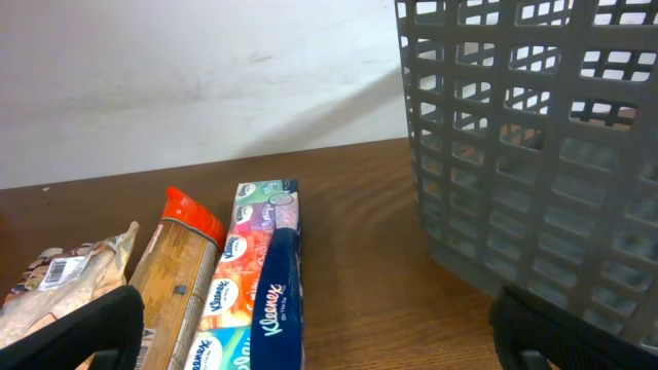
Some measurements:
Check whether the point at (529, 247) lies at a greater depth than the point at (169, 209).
no
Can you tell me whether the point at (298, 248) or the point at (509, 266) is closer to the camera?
point at (509, 266)
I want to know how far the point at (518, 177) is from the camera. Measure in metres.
0.214
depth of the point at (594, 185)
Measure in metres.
0.177
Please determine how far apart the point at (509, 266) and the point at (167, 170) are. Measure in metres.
0.567
